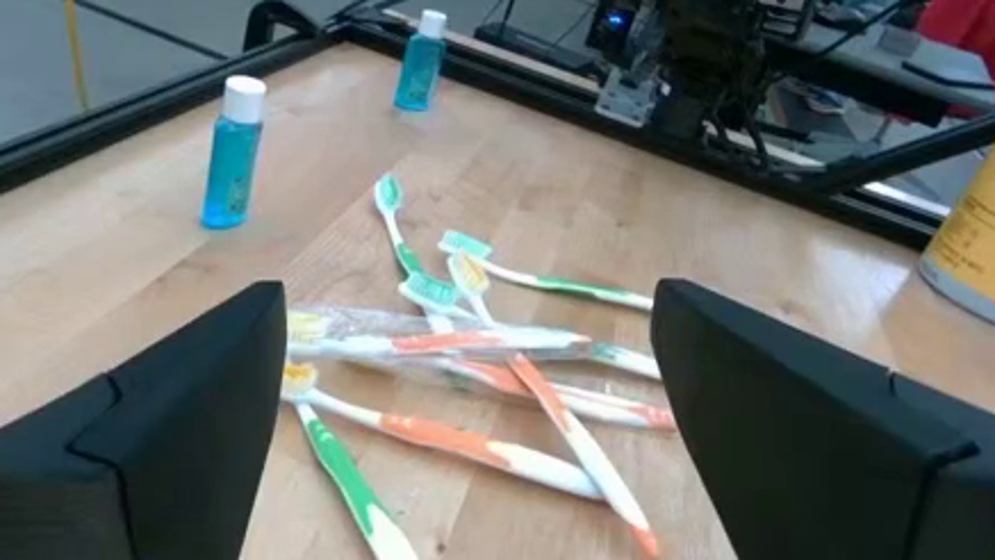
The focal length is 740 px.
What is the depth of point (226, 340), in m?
0.08
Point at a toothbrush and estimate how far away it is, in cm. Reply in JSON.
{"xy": [511, 456], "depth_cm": 32.8}
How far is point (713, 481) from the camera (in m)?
0.09
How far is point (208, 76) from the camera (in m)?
0.61
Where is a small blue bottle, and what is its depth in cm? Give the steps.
Pixel: (237, 126)
Edge pixels: (222, 229), (245, 78)
Span in the image = √((245 − 222)² + (229 − 78)²) = 153 px
Real span ≈ 9.3 cm
Distance from the camera = focal length × real span ÷ span in the image = 740 × 9.3 ÷ 153 = 45.0 cm
